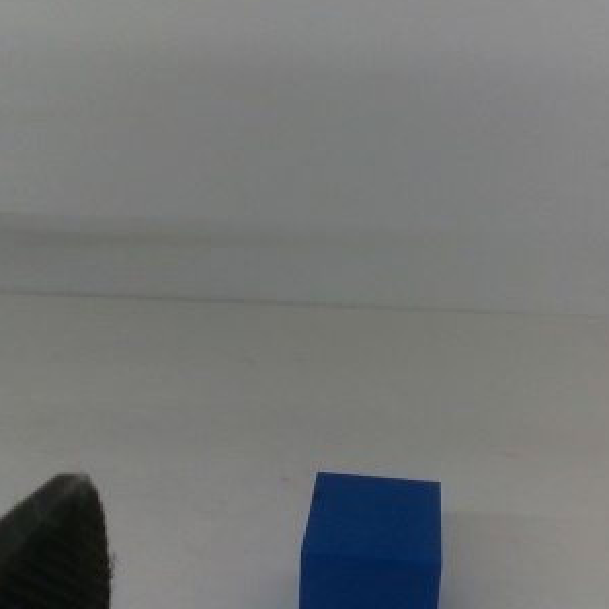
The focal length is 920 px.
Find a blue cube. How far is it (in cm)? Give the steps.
Position in the image: (374, 560)
Edges: (300, 564), (439, 568)
Apparent size = √((439 - 300)² + (568 - 564)²) = 139 px
True size ≈ 4.9 cm
Depth = focal length × true size / apparent size = 920 × 4.9 / 139 = 32.4 cm
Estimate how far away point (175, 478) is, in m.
0.46
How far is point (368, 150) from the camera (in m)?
0.62
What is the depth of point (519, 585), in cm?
39.4
